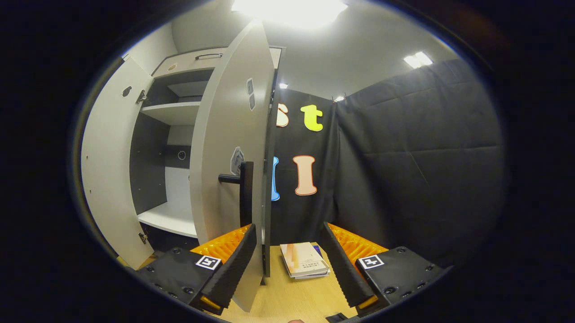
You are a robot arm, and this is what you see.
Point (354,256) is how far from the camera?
Roughly 7.5cm from the viewpoint.
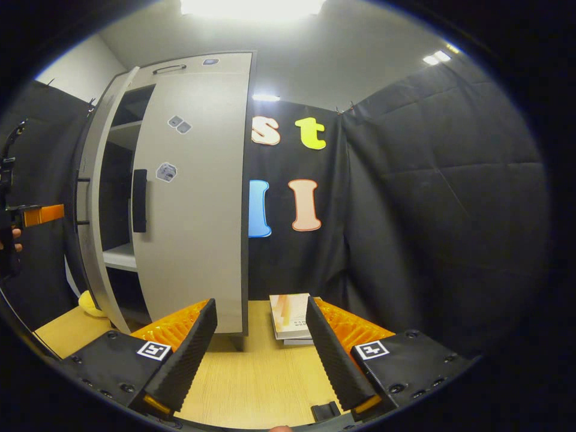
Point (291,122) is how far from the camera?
Roughly 105.0cm from the viewpoint.
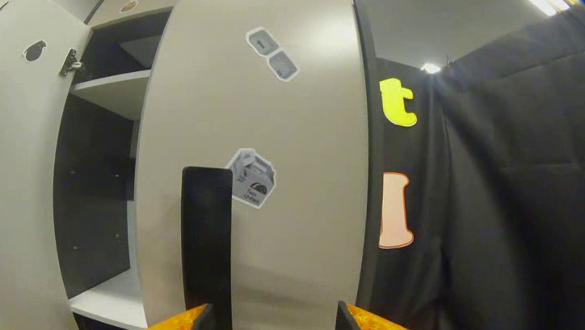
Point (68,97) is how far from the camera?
Roughly 30.1cm from the viewpoint.
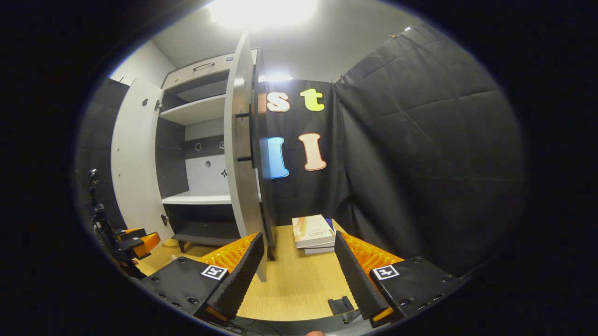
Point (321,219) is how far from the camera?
Roughly 74.2cm from the viewpoint.
